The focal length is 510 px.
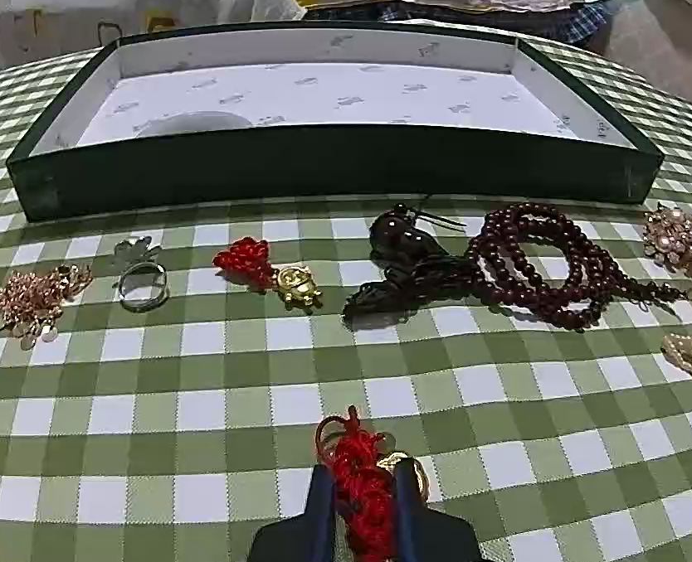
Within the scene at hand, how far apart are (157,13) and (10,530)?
2.593 ft

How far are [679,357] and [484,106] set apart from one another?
0.226m

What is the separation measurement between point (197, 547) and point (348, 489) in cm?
4.2

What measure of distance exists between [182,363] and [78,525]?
62 millimetres

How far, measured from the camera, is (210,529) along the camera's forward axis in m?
0.116

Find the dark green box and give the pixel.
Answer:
(333, 172)

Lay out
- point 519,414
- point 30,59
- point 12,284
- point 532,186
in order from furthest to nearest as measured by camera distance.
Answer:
point 30,59, point 532,186, point 12,284, point 519,414

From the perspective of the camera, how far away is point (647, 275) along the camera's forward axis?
0.686 feet

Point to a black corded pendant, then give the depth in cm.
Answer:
[400,272], 18.0 cm

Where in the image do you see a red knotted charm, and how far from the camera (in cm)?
(358, 454), 12.9 cm

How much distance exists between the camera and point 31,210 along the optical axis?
0.206 m

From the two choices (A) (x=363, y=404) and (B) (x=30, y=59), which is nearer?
(A) (x=363, y=404)

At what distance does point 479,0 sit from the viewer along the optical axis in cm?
89.8

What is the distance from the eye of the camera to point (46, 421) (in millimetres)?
135

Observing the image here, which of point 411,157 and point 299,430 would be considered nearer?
point 299,430

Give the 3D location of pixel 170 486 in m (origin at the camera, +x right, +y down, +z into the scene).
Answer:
(-0.048, 0.054, 0.124)

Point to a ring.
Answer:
(143, 284)

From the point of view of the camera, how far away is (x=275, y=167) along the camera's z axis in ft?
0.714

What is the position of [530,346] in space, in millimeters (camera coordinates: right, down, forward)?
(65, 22, 170)

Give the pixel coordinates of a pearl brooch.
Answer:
[682, 243]

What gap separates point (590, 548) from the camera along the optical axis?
0.374 feet

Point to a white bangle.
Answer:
(192, 123)

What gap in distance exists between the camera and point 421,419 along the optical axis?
0.478 feet
